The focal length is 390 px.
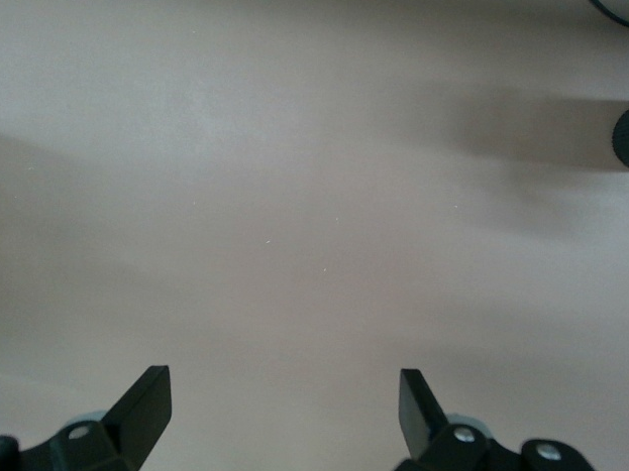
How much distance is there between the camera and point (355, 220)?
1.920 feet

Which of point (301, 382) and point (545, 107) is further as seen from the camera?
point (301, 382)

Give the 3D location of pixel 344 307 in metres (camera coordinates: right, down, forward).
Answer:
(0.046, 0.110, 0.601)

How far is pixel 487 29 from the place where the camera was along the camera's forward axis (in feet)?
1.768

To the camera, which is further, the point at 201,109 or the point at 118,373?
the point at 118,373

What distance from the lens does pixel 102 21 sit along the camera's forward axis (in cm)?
59.1

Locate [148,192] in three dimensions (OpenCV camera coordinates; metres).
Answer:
(-0.261, -0.068, 0.613)

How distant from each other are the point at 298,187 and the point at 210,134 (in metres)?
0.156

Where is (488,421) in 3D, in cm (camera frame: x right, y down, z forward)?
(26.8, 28.7, 59.7)

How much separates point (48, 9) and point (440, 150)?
634 millimetres

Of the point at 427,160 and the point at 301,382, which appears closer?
the point at 427,160

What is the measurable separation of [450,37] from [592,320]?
0.457 meters

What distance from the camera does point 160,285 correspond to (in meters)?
0.628

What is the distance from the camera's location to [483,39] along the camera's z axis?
0.541 metres

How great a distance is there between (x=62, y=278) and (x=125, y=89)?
1.076 ft

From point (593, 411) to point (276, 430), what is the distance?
1.597 ft

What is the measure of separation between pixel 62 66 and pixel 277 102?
1.138ft

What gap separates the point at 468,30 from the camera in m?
0.541

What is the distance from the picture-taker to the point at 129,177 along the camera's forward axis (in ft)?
2.012

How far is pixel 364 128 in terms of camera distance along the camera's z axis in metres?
0.570

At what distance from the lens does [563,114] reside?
0.541m
